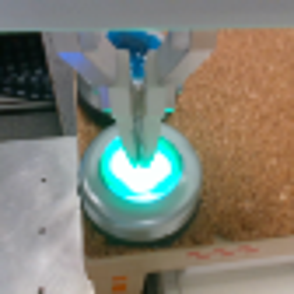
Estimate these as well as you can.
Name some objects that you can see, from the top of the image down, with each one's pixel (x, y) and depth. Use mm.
1. black keyboard: [26, 82]; 1722 mm
2. round silver push light: [127, 201]; 188 mm
3. white metal plate: [40, 204]; 691 mm

